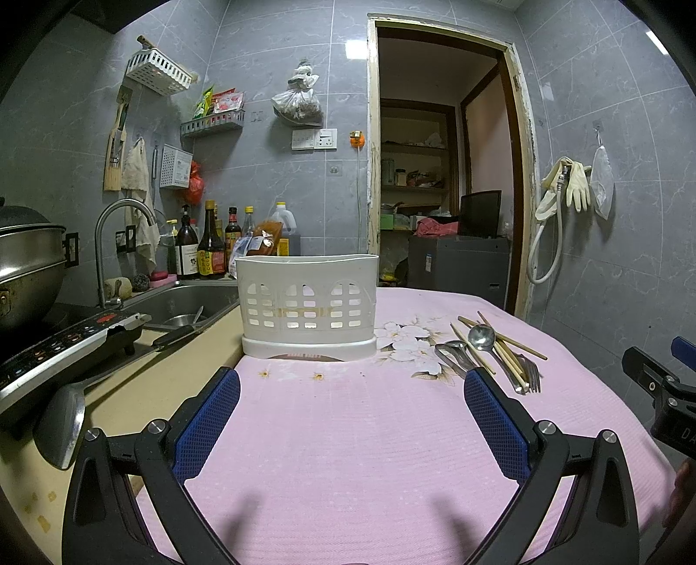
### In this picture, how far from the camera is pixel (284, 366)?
~31.6cm

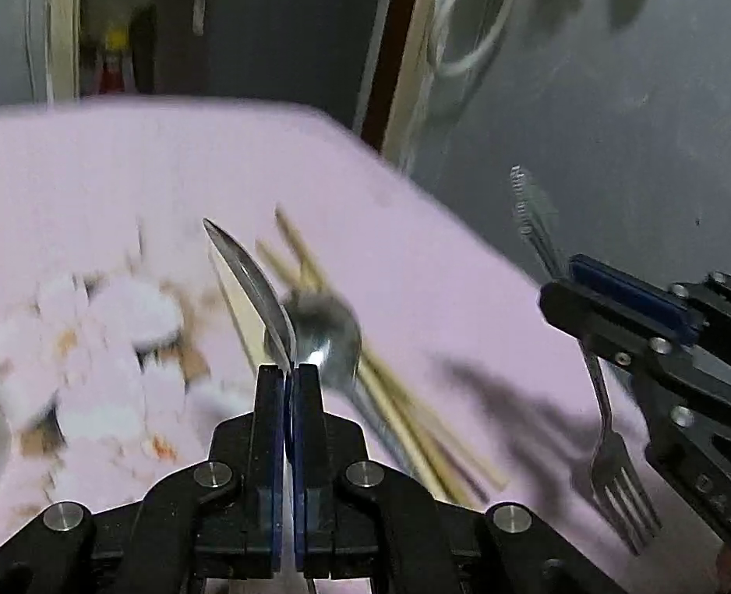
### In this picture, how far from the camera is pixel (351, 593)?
~14.9cm

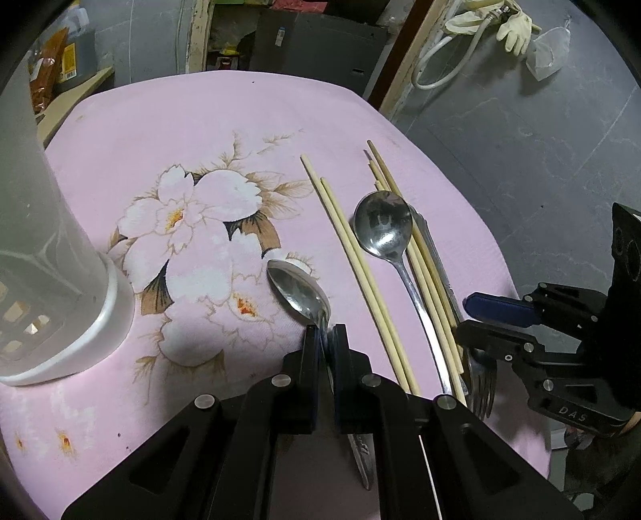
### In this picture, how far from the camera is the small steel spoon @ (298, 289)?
~12.4cm

